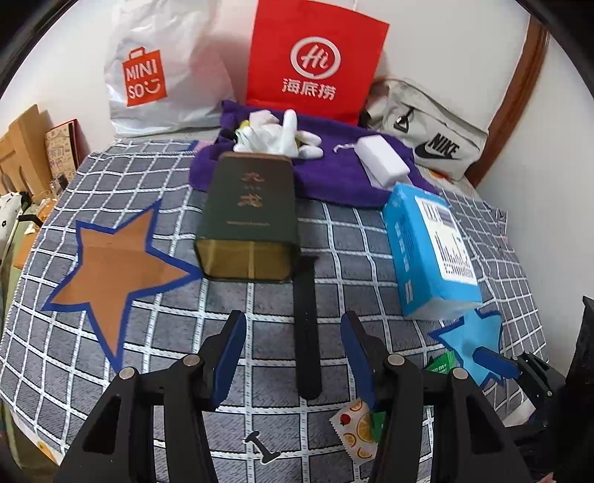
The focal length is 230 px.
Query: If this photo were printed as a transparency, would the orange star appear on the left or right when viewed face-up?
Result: Left
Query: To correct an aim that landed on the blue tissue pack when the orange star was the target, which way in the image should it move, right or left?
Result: Left
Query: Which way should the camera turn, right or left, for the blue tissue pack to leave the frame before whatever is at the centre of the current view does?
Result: Left
